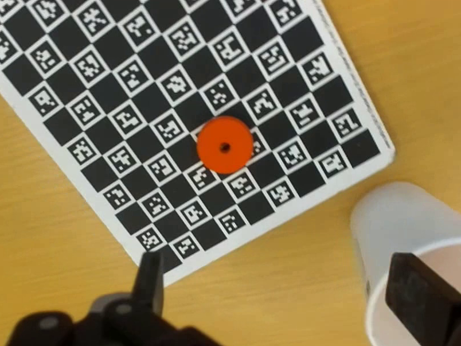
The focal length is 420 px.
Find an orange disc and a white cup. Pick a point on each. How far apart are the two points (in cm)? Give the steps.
Orange disc: pixel (225, 144), depth ≈ 27.9 cm
White cup: pixel (403, 221), depth ≈ 23.0 cm
Difference in the image plane ≈ 10.7 cm
Depth difference = 27.9 - 23.0 = 4.9 cm
Straight-line distance = √(difference in the image plane² + depth difference²) = √(10.7² + 4.9²) = 11.8 cm
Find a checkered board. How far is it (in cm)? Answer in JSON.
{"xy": [113, 72], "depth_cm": 26.9}
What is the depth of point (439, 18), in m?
0.249
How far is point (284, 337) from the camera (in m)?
0.363
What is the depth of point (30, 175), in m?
0.324
